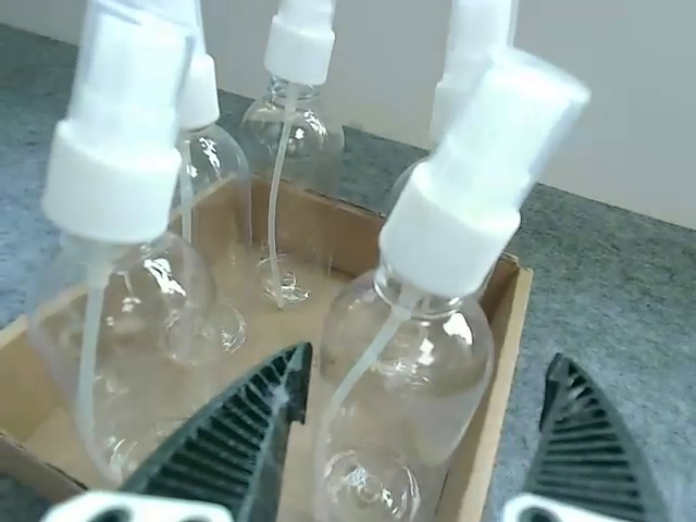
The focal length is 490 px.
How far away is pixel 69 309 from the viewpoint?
0.352 ft

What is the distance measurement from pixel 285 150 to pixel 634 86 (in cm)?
24.2

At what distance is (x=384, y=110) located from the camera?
0.382 metres

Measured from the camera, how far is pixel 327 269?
0.811 ft

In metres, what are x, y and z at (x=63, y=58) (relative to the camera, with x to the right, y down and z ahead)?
(-0.259, -0.178, 0.429)

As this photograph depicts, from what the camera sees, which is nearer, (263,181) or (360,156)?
(263,181)

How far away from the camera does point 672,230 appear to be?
1.101 feet

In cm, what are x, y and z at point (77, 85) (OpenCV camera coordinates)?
(-5.1, -3.2, 8.9)

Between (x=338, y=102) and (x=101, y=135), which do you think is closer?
(x=101, y=135)

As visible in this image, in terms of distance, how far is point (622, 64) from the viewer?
304mm

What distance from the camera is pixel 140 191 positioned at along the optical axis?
95mm

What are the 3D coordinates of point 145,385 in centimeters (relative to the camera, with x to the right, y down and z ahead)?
(-5.5, 3.2, 12.6)

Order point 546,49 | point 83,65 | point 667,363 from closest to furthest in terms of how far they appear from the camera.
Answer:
point 83,65, point 667,363, point 546,49

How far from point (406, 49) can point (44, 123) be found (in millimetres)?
258

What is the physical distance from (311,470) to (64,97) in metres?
0.349

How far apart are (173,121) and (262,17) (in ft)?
1.072

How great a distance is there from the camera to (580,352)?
0.782 feet

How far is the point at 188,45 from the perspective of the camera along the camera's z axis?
0.091 meters

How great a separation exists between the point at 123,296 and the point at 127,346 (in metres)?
0.014

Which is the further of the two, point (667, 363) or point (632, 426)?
point (667, 363)

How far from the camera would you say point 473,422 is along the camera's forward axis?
0.169 metres

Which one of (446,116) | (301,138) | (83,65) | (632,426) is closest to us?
(83,65)

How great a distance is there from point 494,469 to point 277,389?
118 mm
